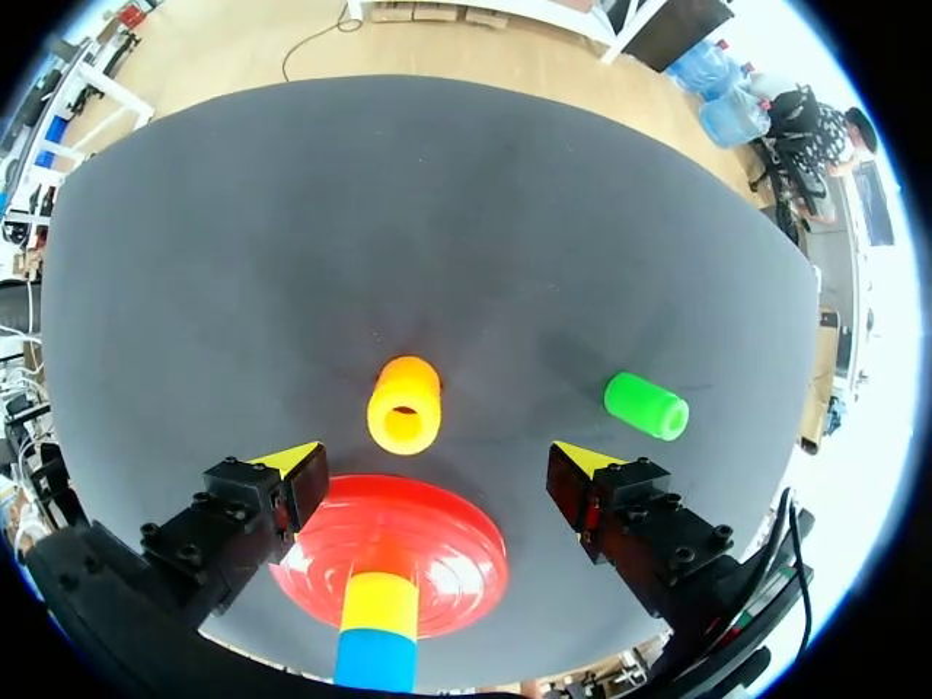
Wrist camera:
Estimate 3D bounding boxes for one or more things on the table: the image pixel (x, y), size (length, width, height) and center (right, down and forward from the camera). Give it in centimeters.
- yellow plastic cylinder: [404, 415]; [2.9, 2.6, 5.3]; [-2.5, 2.0, 13.3] cm
- green plastic cylinder: [653, 409]; [2.5, 2.4, 5.3]; [9.8, 3.1, 15.1] cm

